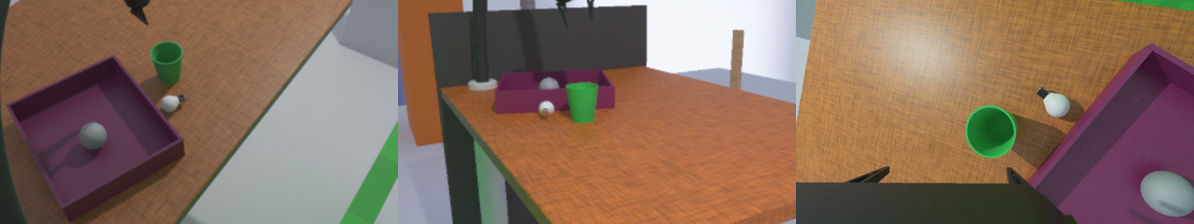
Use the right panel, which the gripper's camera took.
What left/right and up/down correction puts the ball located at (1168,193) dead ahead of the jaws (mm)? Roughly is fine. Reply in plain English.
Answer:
Approximately 247 millimetres right and 69 millimetres down.
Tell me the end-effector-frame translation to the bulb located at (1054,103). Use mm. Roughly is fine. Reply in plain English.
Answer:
The fingertips need to go 123 millimetres right, 39 millimetres up and 158 millimetres forward.
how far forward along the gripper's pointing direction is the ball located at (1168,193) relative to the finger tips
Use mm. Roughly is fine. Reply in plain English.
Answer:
The ball located at (1168,193) is 94 millimetres ahead.
